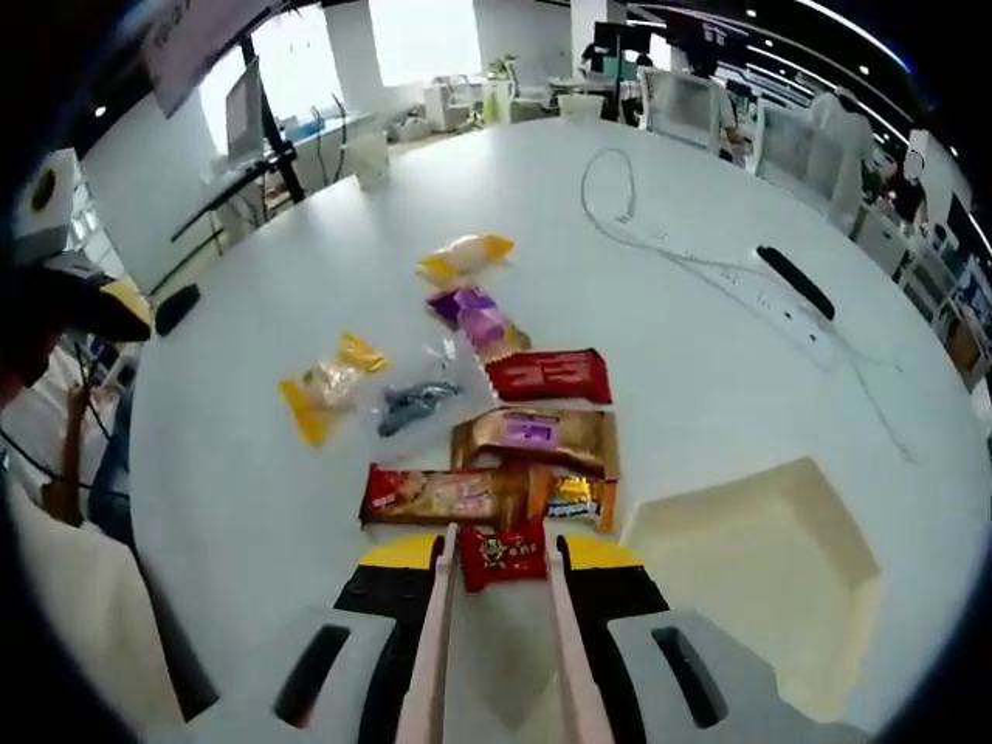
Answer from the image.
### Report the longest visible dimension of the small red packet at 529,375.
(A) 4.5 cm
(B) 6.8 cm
B

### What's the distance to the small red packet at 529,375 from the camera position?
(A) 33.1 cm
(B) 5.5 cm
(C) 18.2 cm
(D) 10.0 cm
C

